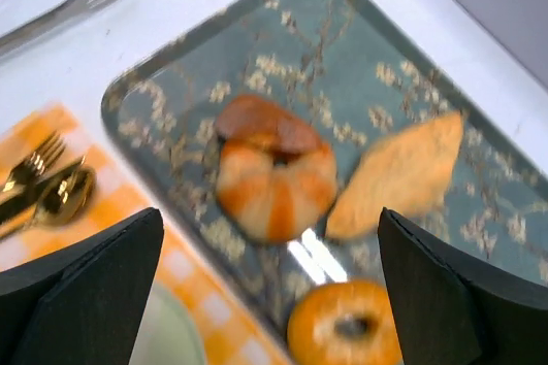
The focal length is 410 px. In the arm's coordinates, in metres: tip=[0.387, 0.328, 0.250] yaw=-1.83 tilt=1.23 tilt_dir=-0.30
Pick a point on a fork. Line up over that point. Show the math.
Fork: pixel (40, 160)
Spot straight below the gripper: (249, 276)
Gap right in the picture ≈ -0.192 m
Gap up in the picture ≈ 0.096 m
Picture right, in the arm's axes = (cos(yaw), sin(yaw)) = (cos(-1.83), sin(-1.83)) = (-0.256, -0.967)
Picture up, in the arm's axes = (-sin(yaw), cos(yaw)) = (0.967, -0.256)
Move = gap right · picture right + gap up · picture up = -0.192 · (-0.256, -0.967) + 0.096 · (0.967, -0.256) = (0.142, 0.161) m
Goal = tip + move = (0.387, 0.328) + (0.142, 0.161) = (0.529, 0.489) m
Distance to move = √(0.142² + 0.161²) = 0.215 m
Lined up to begin with (within 0.02 m)? 0.215 ≥ 0.02, so no
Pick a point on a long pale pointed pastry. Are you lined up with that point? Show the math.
Long pale pointed pastry: pixel (403, 175)
Spot straight below the gripper: (249, 276)
Gap right in the picture ≈ 0.128 m
Gap up in the picture ≈ 0.083 m
Picture right, in the arm's axes = (cos(yaw), sin(yaw)) = (cos(-1.83), sin(-1.83)) = (-0.256, -0.967)
Picture up, in the arm's axes = (-sin(yaw), cos(yaw)) = (0.967, -0.256)
Move = gap right · picture right + gap up · picture up = 0.128 · (-0.256, -0.967) + 0.083 · (0.967, -0.256) = (0.047, -0.145) m
Goal = tip + move = (0.387, 0.328) + (0.047, -0.145) = (0.434, 0.183) m
Distance to move = √(0.047² + (-0.145)²) = 0.152 m
Lined up (within 0.02 m)? 0.152 ≥ 0.02, so no
